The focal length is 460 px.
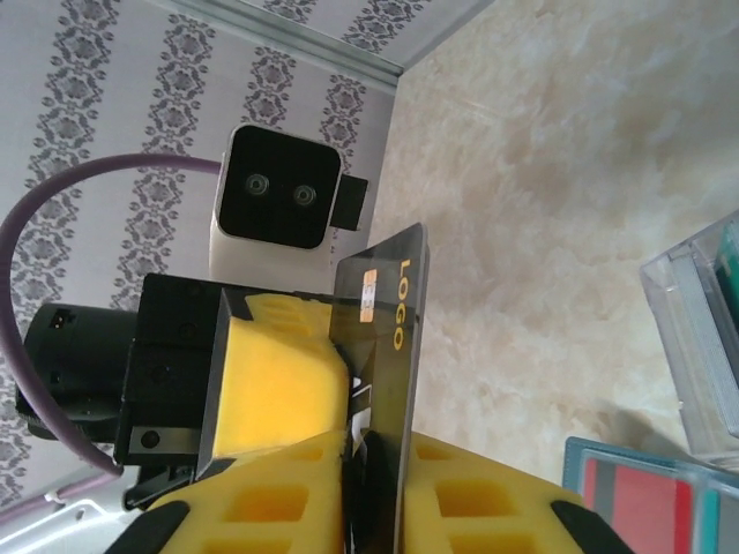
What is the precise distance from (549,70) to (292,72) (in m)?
0.486

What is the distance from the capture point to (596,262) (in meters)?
0.340

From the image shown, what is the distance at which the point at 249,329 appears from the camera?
108 millimetres

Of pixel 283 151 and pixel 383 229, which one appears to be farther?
pixel 383 229

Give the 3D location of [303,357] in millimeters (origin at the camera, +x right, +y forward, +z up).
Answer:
(-15, 102, -17)

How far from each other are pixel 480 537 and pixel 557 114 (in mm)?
423

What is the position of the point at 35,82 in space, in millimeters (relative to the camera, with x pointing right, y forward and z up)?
(-476, 640, 284)

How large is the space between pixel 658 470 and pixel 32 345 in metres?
0.330

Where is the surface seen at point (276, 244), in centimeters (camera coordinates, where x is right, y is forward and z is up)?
(-3.7, 17.9, 1.5)

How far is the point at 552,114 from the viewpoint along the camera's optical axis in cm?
41.3

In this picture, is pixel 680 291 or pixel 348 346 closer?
pixel 348 346

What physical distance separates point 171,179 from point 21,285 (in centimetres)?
26.0

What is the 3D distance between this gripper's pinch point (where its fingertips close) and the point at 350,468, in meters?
0.009

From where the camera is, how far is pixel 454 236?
527 millimetres

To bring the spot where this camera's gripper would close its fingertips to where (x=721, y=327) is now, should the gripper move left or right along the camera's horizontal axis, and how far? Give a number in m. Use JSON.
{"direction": "right", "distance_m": 0.160}

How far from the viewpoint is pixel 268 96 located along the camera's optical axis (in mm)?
761

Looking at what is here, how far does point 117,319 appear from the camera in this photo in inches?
8.73

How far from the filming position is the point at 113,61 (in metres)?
0.674

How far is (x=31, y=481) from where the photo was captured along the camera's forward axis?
2.168 ft

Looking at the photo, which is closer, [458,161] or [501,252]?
[501,252]

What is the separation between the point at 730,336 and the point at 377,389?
7.88 inches

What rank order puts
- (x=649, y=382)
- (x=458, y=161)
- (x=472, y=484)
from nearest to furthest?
(x=472, y=484)
(x=649, y=382)
(x=458, y=161)

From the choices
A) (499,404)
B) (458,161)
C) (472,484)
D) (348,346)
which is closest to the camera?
(472,484)

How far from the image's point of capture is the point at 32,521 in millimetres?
278

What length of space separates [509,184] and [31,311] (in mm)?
675

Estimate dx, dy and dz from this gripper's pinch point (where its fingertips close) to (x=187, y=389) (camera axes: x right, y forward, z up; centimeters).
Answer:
(-6.6, 7.0, -0.3)

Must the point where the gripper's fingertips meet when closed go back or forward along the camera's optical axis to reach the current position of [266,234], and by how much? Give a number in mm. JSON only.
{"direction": "forward", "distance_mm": 84}
